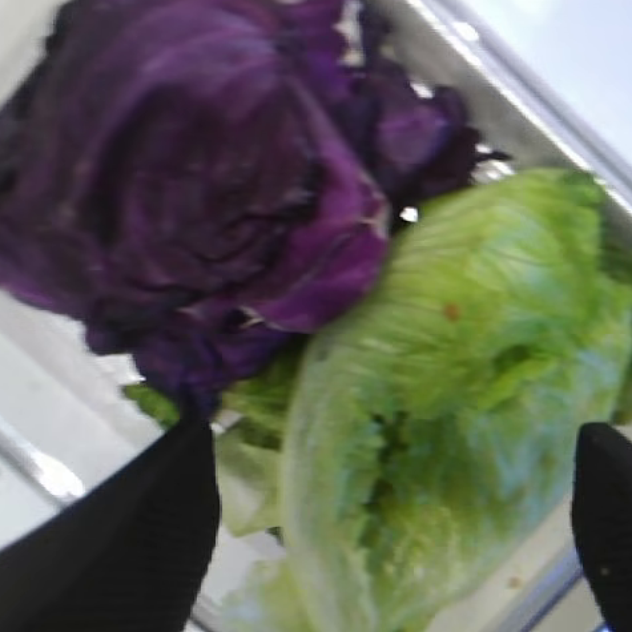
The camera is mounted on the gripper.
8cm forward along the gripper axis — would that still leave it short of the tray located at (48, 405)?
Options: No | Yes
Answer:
No
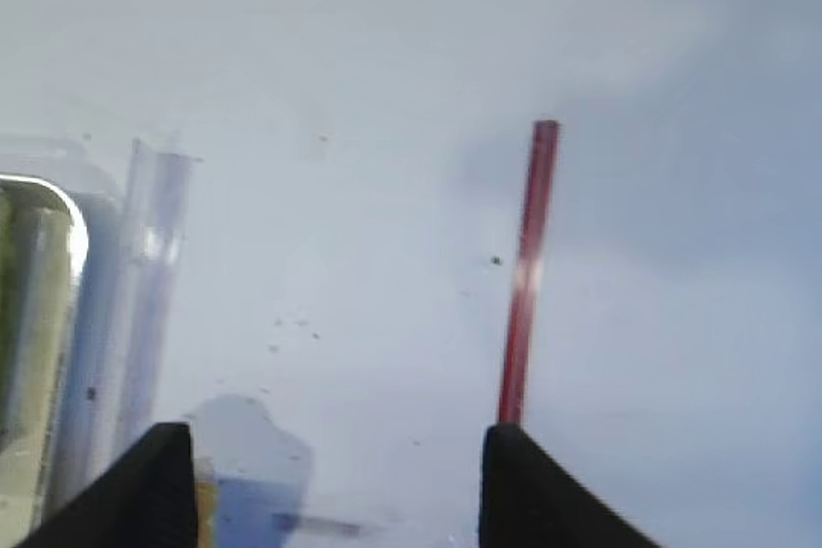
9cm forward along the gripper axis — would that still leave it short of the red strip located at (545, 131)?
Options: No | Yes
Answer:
Yes
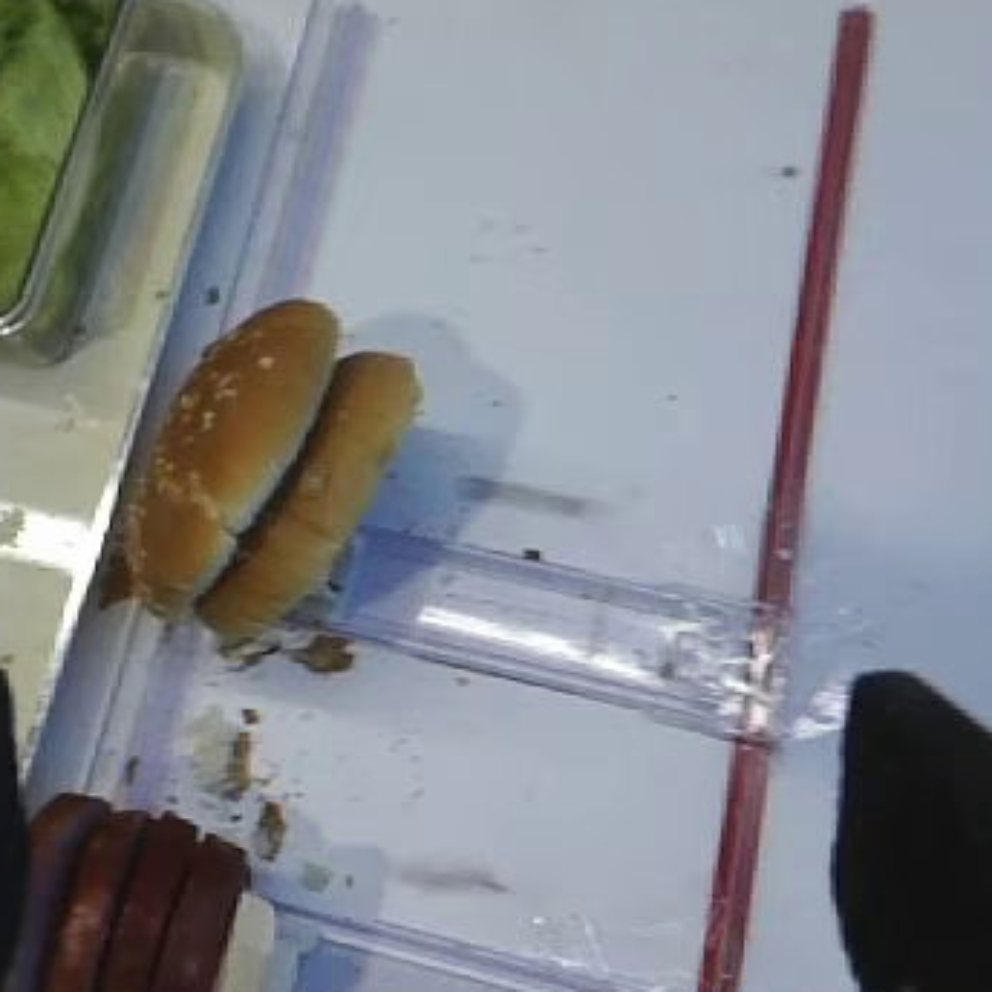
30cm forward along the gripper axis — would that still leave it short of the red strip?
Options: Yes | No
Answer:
No
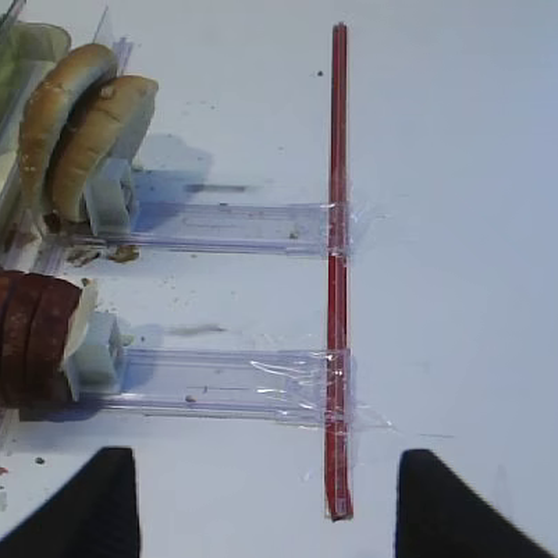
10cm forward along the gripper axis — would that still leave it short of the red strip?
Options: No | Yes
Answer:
Yes
